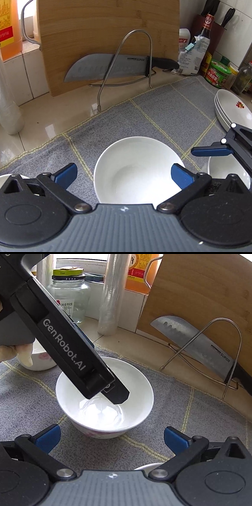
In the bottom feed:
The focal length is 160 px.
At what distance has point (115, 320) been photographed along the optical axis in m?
0.35

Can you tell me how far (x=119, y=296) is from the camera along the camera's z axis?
12.40 inches

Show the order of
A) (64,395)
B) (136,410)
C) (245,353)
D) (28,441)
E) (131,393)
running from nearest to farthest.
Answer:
1. (28,441)
2. (64,395)
3. (136,410)
4. (131,393)
5. (245,353)

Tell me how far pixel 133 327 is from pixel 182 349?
170mm

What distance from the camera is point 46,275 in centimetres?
32.3

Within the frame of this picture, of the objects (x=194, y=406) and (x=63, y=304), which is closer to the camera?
(x=194, y=406)

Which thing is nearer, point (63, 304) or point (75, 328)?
point (75, 328)

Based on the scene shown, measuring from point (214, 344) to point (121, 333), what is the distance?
0.23 metres

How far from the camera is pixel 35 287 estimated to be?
2.62 inches

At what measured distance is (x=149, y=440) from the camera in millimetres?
196

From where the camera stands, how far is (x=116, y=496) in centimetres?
4.0

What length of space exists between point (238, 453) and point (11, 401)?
0.854ft

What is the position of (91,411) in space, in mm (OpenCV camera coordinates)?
(-45, 41, 206)

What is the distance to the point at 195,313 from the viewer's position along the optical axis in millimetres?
257

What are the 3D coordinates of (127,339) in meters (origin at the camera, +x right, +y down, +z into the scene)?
(0.005, -0.098, 0.379)

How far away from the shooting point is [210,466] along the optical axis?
2.12 inches

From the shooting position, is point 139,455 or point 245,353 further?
point 245,353

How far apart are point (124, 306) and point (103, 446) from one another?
0.33 meters

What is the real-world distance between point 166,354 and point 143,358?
0.220ft

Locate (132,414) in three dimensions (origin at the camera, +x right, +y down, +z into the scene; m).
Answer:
(0.008, 0.042, 0.194)

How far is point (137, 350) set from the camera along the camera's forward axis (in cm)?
35.1

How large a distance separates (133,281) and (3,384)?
352 mm

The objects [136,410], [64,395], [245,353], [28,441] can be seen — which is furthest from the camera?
[245,353]
